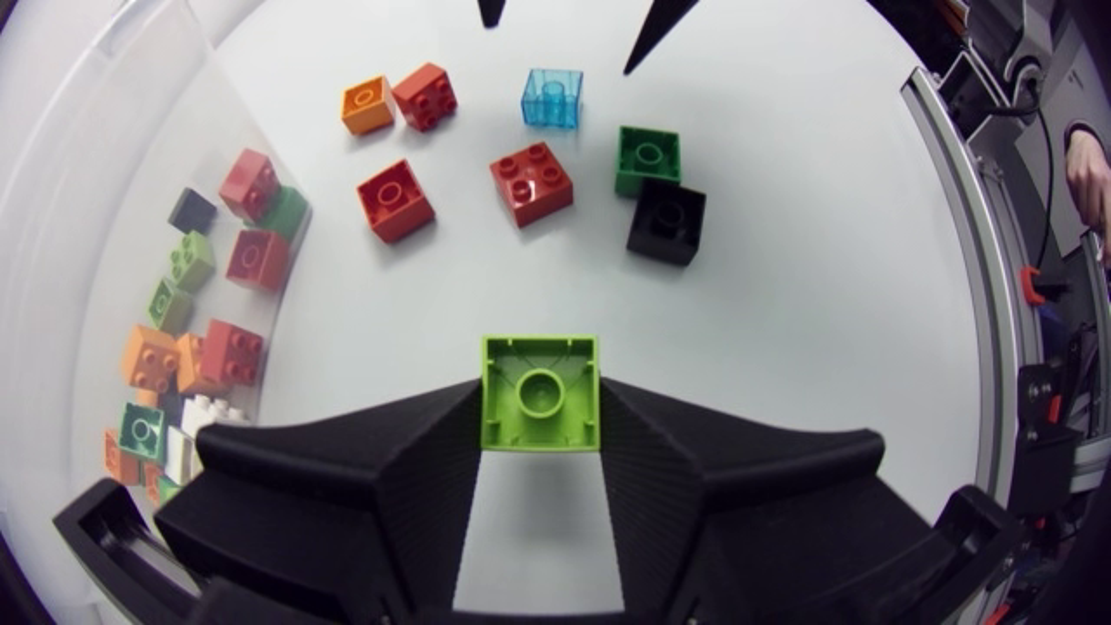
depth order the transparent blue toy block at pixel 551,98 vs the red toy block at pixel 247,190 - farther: The transparent blue toy block
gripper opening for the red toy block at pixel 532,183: 3.1 cm
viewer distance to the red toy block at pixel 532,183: 18.6 cm
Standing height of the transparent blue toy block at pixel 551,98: 2.2 cm
